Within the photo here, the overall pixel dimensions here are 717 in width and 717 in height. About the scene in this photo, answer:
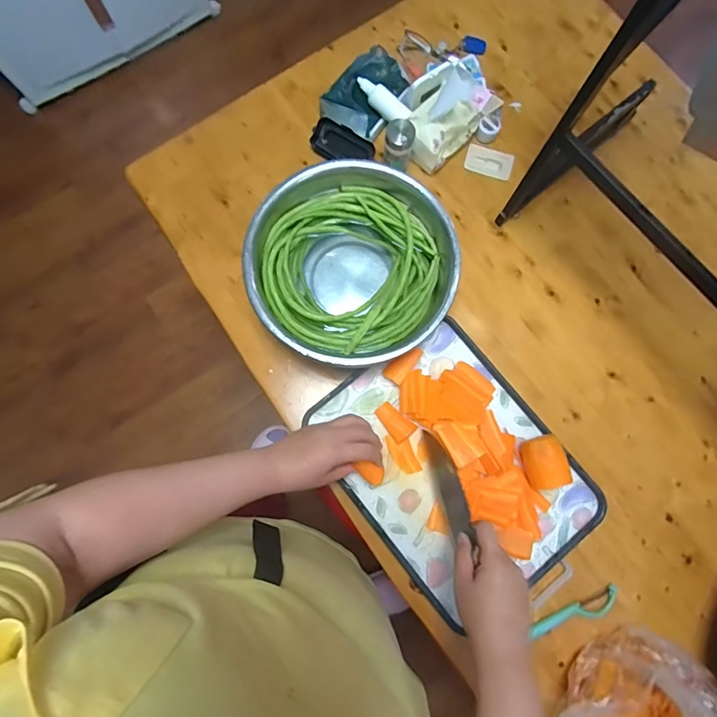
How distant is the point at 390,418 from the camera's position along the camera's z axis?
0.616 meters

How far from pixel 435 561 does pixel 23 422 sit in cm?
140.9

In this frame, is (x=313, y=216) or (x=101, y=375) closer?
(x=313, y=216)

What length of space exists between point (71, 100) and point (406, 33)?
1438 mm

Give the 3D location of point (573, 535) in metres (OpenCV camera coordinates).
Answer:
(0.307, 0.253, 0.604)

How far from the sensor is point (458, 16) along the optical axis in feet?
2.479

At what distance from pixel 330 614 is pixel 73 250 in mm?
1547

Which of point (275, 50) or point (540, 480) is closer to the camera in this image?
point (540, 480)

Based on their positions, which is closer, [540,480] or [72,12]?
[540,480]

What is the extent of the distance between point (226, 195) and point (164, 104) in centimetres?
118.7

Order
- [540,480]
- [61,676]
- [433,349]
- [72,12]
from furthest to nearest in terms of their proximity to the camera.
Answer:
1. [72,12]
2. [433,349]
3. [540,480]
4. [61,676]

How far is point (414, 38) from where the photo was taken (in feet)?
2.393

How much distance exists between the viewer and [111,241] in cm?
146.3

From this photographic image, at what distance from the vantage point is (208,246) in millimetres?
680

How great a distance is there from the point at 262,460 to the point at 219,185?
474mm

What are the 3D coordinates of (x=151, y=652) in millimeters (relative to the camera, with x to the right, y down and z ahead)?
(-106, 151, 217)

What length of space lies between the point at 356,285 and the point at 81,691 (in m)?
0.559

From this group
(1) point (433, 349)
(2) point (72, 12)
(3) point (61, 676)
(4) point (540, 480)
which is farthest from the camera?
(2) point (72, 12)

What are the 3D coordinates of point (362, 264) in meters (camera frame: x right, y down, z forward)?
(0.006, -0.147, 0.664)

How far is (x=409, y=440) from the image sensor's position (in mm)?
620

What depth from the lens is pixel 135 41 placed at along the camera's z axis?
1.494 meters

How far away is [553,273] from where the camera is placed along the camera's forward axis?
2.277 ft

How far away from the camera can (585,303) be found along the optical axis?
0.683 metres
